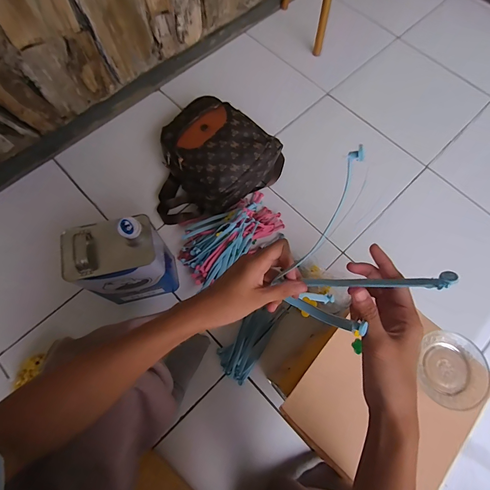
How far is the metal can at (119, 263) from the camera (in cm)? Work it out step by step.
Opposite edges: (60, 260), (175, 260)
Physical size ≈ 25.0 cm
Size in the image = 175 - 60 = 115 px
Focal length ≈ 310 px
Depth = focal length × physical size / size in the image = 310 × 25.0 / 115 = 67.4 cm
